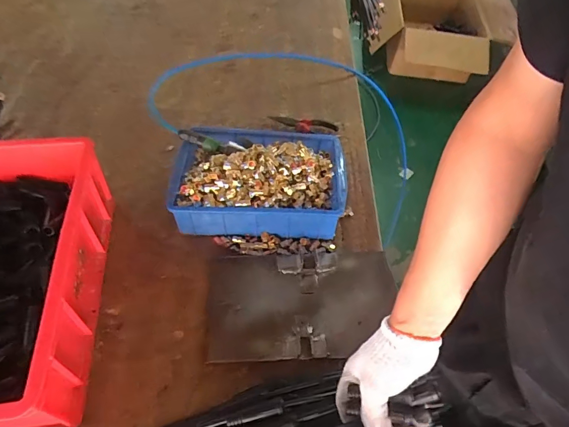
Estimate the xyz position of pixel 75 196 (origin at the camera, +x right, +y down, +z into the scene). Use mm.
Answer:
(-315, -25, 589)

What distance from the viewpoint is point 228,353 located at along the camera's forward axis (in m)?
0.55

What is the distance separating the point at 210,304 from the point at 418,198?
1733mm

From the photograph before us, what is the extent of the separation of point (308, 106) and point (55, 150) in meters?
0.56

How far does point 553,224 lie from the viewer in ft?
0.93

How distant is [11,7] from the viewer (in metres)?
1.06

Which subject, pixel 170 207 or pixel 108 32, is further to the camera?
pixel 108 32

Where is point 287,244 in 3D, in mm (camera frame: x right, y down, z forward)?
(6, 54, 684)

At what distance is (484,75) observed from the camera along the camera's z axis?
2.25 m

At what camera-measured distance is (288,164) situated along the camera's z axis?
675 millimetres

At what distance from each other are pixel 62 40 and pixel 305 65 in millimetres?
735

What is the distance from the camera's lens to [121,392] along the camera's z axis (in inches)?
20.97

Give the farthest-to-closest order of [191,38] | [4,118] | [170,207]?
[191,38] > [4,118] > [170,207]

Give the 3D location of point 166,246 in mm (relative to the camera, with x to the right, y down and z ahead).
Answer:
(-207, 59, 686)

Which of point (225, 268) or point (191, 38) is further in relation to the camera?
point (191, 38)

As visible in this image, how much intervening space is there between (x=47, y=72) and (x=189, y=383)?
2.750 feet

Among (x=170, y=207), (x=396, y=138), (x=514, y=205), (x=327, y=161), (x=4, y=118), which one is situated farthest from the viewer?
(x=396, y=138)

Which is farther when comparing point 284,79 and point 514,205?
point 284,79

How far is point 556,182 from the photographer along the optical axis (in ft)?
0.93

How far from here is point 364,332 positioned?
0.59m

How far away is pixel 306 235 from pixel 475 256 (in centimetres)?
31.4

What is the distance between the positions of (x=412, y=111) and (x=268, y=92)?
133.1 cm

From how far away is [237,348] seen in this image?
558mm
